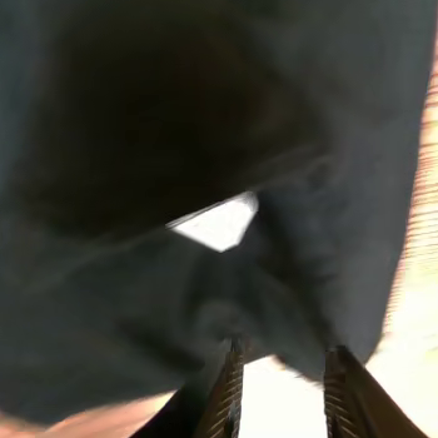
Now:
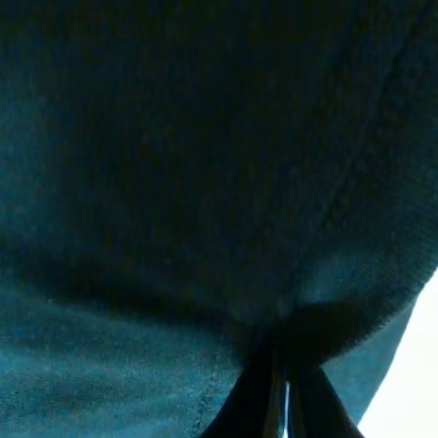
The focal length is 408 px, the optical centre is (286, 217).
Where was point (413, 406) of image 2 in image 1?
[411, 368]
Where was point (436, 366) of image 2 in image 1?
[433, 334]
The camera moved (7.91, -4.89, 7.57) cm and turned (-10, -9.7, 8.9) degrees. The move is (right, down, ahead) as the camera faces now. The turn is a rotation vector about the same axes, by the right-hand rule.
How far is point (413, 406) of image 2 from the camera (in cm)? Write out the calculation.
Match in image 1: (411, 368)
Lens distortion: small
With the camera's turn undone = (411, 368) rotated by (10, 9.7, -8.9) degrees = (501, 272)
Disparity in y = 272 - 406 = -134 px
Pixels from centre = 272 - 217 = 55 px
Depth = (focal length * move down - pixels from centre * move ahead) / disparity = (408 * (-4.89) - 55 * 7.57) / (-134) = (-1995.12 - 416.35) / (-134) = -2411.47 / (-134) = 18.0 cm
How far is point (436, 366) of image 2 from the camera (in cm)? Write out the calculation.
Match in image 1: (433, 334)
Lens distortion: small
With the camera's turn undone = (433, 334) rotated by (10, 9.7, -8.9) degrees = (523, 236)
Disparity in y = 236 - 366 = -130 px
Pixels from centre = 236 - 217 = 19 px
Depth = (focal length * move down - pixels from centre * move ahead) / disparity = (408 * (-4.89) - 19 * 7.57) / (-130) = (-1995.12 - 143.83) / (-130) = -2138.95 / (-130) = 16.5 cm
